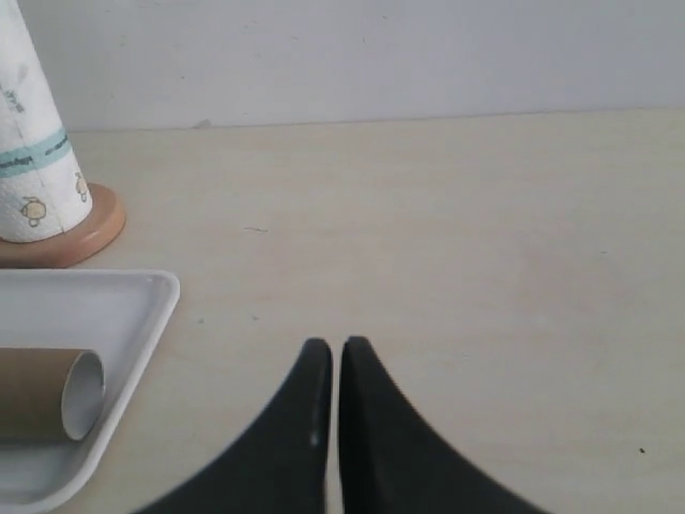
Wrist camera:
Query: Depth estimate for point (307, 358), please. Reply in plain English.
Result: Roughly 102 mm.
Query: Of point (466, 142) and point (305, 471), is the latter farther from the camera? (yes/no)
Result: no
Query: What's the camera depth reading for point (276, 178)? Reply in plain English.
Result: Around 566 mm.
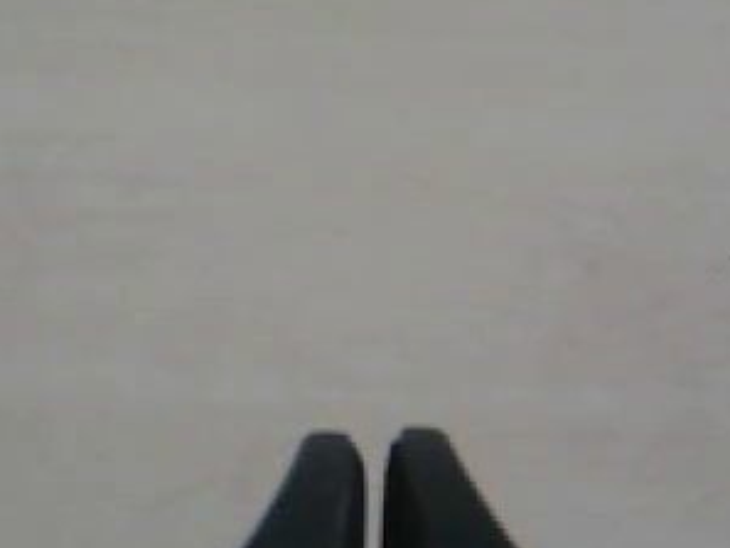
Query: Depth estimate for point (119, 527), please. Reply in plain English.
Result: Roughly 335 mm.
Query: Of point (333, 136) and point (121, 509), is the latter farther from the camera? (yes/no)
Result: no
Query: What's the camera depth reading for point (114, 205)? Reply in plain English.
Result: Around 451 mm.
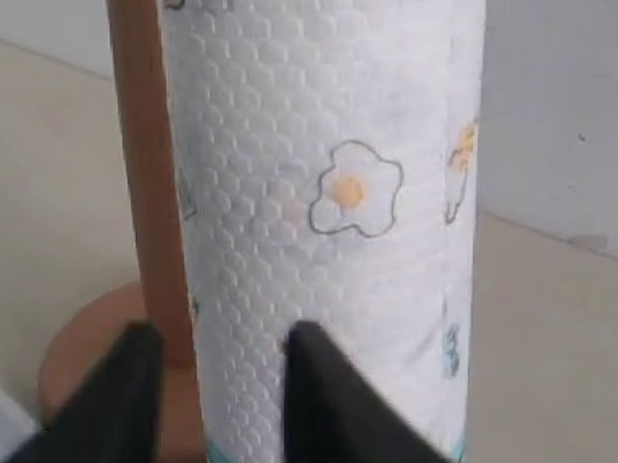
Query: Depth estimate for point (400, 154), please. Reply in plain English.
Result: Roughly 174 mm.
Query: Of point (273, 249) and point (139, 349), is the latter farther from the camera? (yes/no)
Result: no
Query: What's the camera depth reading for point (338, 408)? Reply in plain English.
Result: Around 93 mm.
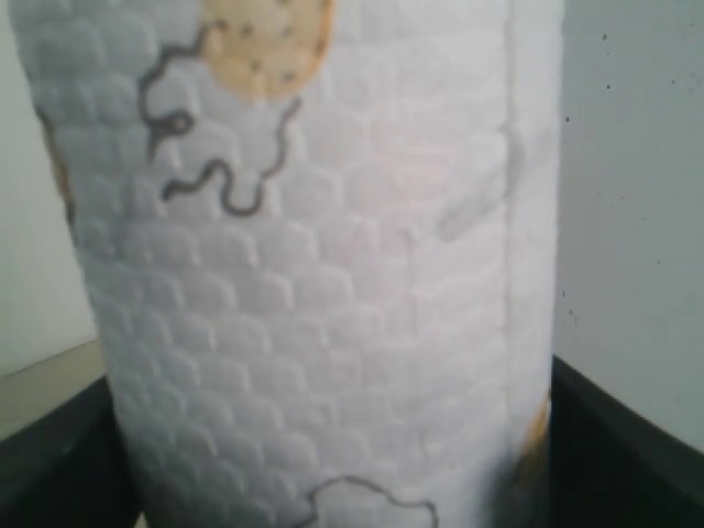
Query: Depth estimate for point (298, 482), please. Reply in plain English.
Result: Roughly 68 mm.
Query: Of point (616, 372) and point (297, 286), is the latter farther from the camera? (yes/no)
Result: no
Query: What's the camera depth reading for point (199, 233)? Reply in plain English.
Result: Around 60 mm.
